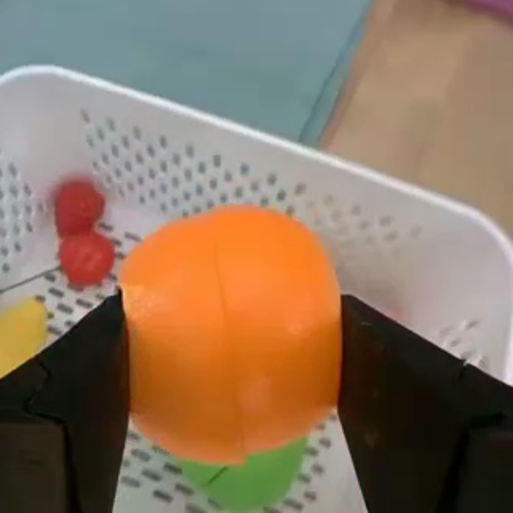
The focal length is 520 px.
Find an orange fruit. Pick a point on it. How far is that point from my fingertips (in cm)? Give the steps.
Where the fingertips would meet: pixel (235, 321), depth ≈ 11.0 cm
Orange fruit: pixel (230, 283), depth ≈ 8.8 cm
Ahead = object depth − fingertip depth = 8.8 − 11.0 = -2.2 cm
Right of the fingertips ≈ -0.3 cm
Down from the fingertips ≈ -1.0 cm
Straight-line distance = √(ahead² + right² + down²) = √((-2.2)² + (-0.3)² + (-1.0)²) = 2.4 cm
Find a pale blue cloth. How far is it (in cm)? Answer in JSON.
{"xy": [211, 19], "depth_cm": 30.7}
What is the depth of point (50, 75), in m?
0.190
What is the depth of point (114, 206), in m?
0.258
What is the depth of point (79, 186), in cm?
24.6
